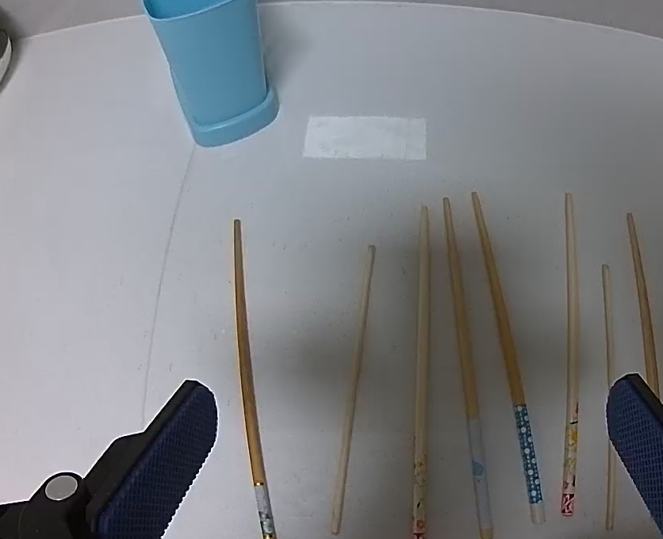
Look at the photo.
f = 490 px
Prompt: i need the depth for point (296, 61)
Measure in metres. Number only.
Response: 0.422

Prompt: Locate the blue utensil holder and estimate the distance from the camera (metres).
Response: (205, 43), 0.292 m

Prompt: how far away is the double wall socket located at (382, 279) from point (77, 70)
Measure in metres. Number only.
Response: not found

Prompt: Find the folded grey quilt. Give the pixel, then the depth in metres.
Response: no folded grey quilt visible

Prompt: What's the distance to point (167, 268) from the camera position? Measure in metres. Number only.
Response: 0.341

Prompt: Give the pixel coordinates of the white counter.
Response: (18, 304)

